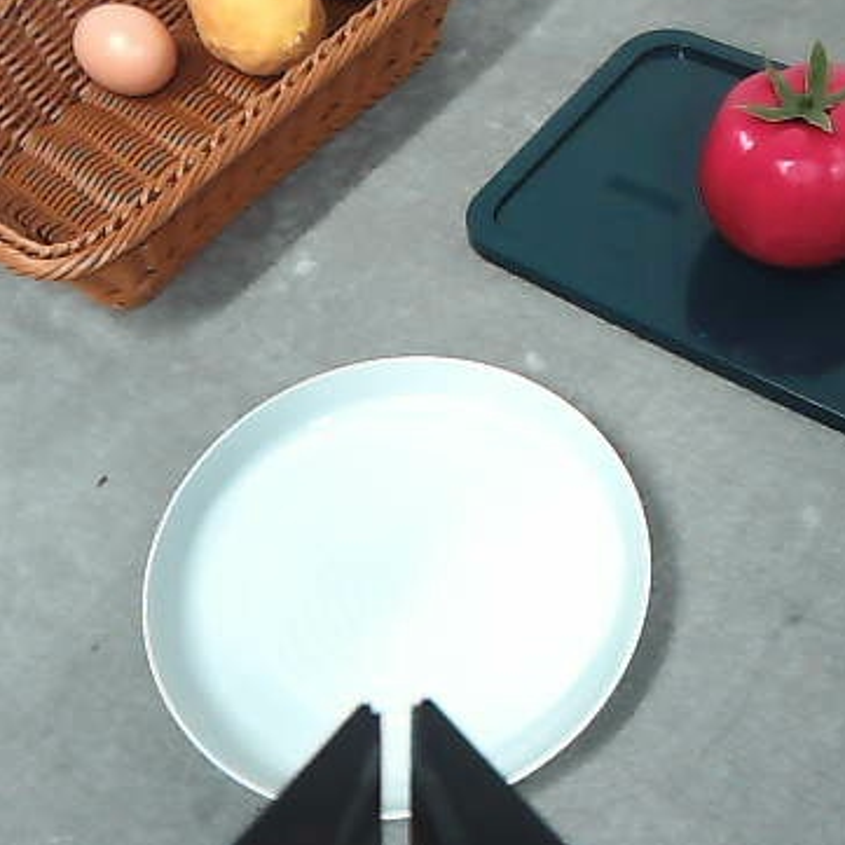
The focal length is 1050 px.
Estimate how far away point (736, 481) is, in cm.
39.5
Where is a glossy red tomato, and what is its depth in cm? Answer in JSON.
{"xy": [818, 157], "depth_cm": 38.3}
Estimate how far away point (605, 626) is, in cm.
36.6
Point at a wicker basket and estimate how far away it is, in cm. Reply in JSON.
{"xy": [87, 188], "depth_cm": 53.5}
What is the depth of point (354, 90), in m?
0.51
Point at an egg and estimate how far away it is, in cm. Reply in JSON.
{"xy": [125, 47], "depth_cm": 52.9}
